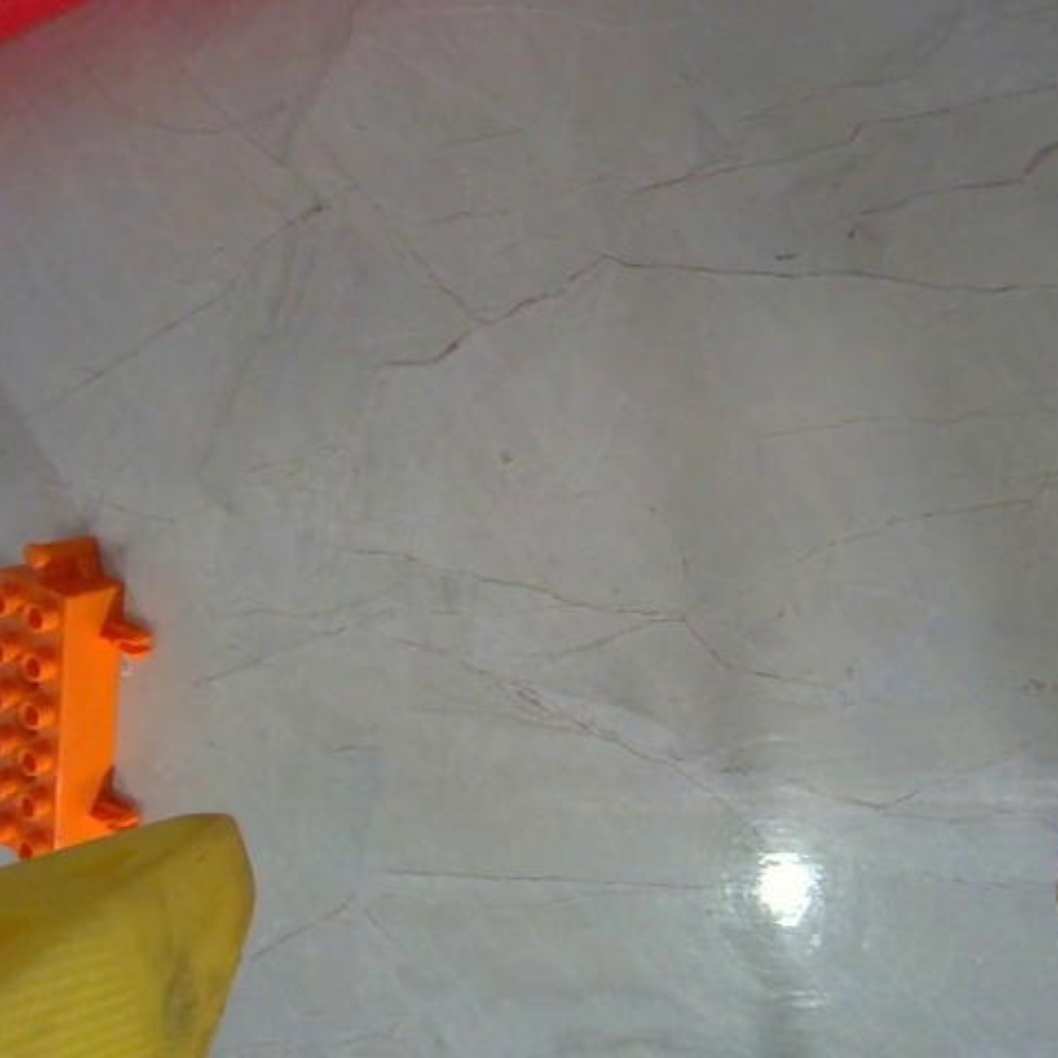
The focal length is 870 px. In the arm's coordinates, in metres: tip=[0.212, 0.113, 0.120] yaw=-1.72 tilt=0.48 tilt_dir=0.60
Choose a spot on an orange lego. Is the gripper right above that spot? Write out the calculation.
Orange lego: at (40, 633)
Spot straight below the gripper: (816, 633)
Error right in the picture: about -0.230 m
Error up in the picture: about -0.012 m
Picture right, in the arm's axes = (cos(yaw), sin(yaw)) = (cos(-1.72), sin(-1.72)) = (-0.149, -0.989)
Picture up, in the arm's axes = (-sin(yaw), cos(yaw)) = (0.989, -0.149)
Move = error right * picture right + error up * picture up = -0.230 * (-0.149, -0.989) + (-0.012) * (0.989, -0.149) = (0.022, 0.229) m
Target = tip + move = (0.212, 0.113) + (0.022, 0.229) = (0.234, 0.342) m
Distance to move = sqrt(0.022^2 + 0.229^2) = 0.230 m
Lined up (within 0.02 m)? 0.230 >= 0.02, so no
